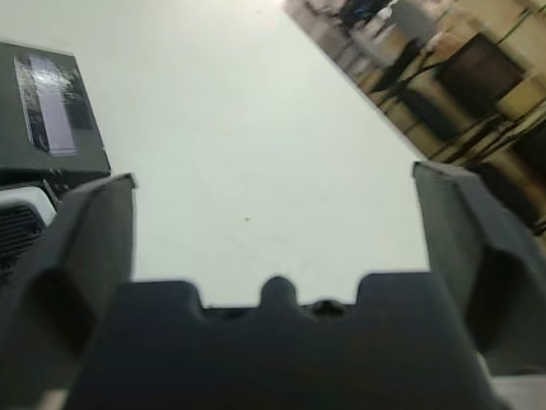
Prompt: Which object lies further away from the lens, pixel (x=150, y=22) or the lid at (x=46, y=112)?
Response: pixel (x=150, y=22)

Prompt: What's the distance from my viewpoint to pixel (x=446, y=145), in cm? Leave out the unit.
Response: 236.6

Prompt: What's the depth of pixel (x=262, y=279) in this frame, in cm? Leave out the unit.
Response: 26.3

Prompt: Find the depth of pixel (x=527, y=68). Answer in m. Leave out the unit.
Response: 2.599

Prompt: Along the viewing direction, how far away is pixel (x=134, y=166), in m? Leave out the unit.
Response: 0.267

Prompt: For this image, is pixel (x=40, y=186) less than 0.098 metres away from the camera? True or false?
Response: false

